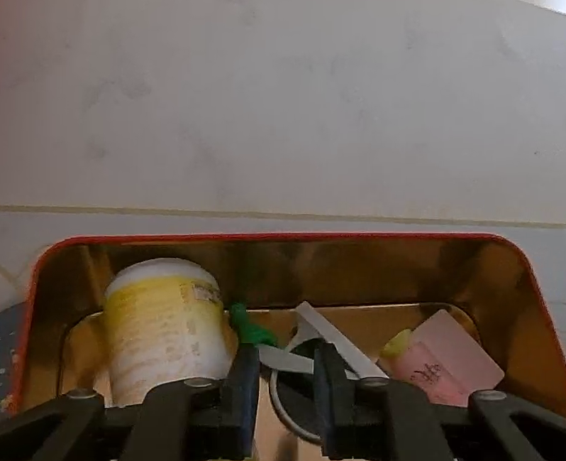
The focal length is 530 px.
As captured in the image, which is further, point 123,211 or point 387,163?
point 387,163

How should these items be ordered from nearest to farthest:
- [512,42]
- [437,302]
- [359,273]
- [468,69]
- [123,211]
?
1. [359,273]
2. [437,302]
3. [123,211]
4. [468,69]
5. [512,42]

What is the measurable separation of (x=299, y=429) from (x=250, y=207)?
0.400 feet

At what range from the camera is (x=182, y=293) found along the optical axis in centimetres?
18.0

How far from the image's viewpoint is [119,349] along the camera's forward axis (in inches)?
6.59

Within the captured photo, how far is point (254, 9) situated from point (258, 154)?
6.56 inches

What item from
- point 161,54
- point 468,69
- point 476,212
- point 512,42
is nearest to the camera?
point 476,212

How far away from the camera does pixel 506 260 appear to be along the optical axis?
199 millimetres

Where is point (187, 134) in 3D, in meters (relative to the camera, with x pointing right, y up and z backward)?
(-0.055, 0.056, -0.302)

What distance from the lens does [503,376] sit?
20.4 centimetres

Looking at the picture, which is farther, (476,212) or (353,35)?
(353,35)

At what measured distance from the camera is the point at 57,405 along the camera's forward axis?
9.3 cm

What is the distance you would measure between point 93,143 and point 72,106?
0.040m

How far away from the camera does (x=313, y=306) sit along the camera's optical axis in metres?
0.233

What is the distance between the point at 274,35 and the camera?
379 millimetres

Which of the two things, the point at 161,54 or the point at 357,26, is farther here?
the point at 357,26

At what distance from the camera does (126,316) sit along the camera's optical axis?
172mm

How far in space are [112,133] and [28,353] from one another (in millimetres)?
175

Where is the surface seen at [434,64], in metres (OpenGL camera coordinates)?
(0.116, 0.127, -0.382)

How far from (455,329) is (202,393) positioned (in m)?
0.148

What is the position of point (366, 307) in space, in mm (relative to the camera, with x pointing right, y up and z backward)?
(38, -35, -236)

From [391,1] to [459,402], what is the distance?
1.219 ft

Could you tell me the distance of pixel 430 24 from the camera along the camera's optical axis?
422 mm
